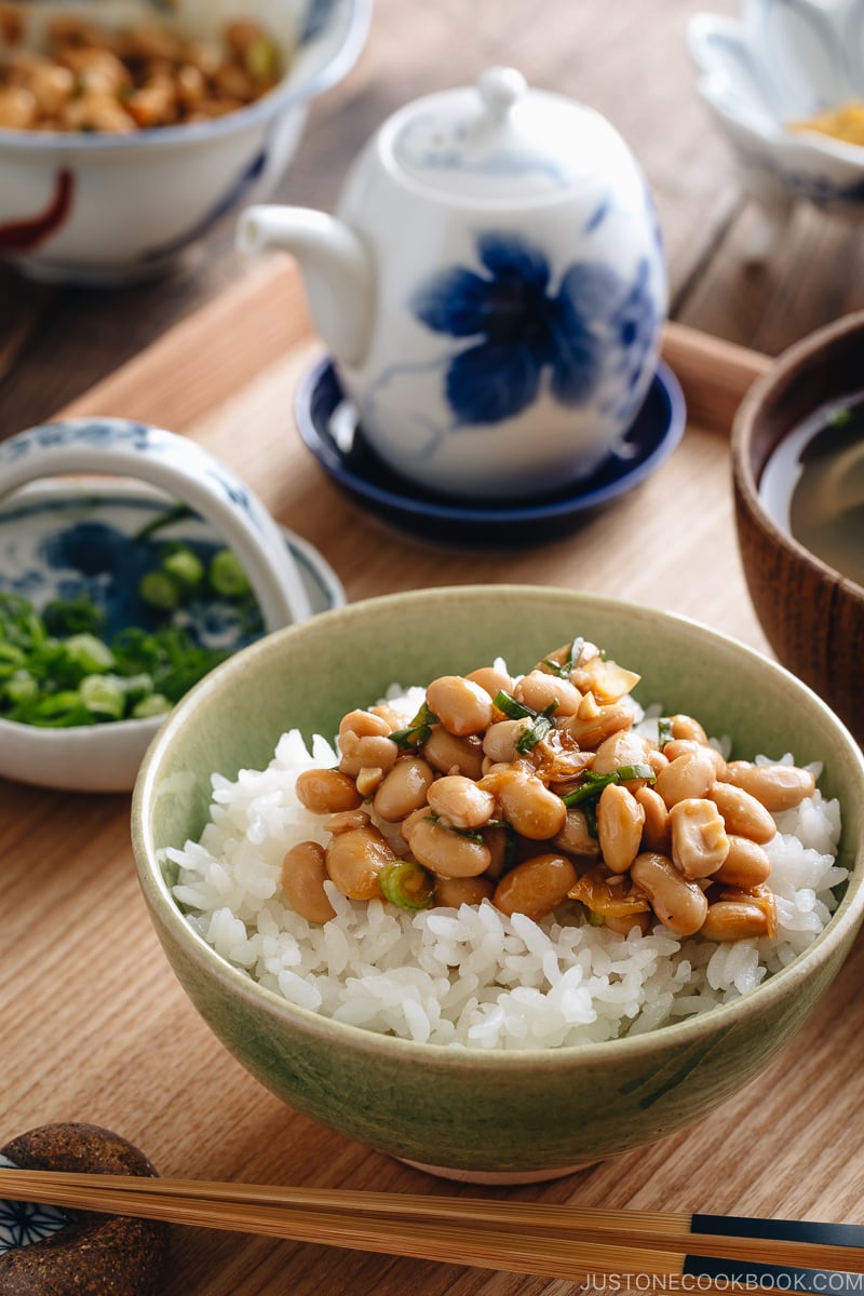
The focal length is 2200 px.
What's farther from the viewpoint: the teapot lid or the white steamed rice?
teapot lid
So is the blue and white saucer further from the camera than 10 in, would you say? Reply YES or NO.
YES.
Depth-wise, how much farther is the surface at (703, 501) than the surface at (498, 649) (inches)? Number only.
4.0
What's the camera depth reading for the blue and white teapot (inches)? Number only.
18.3
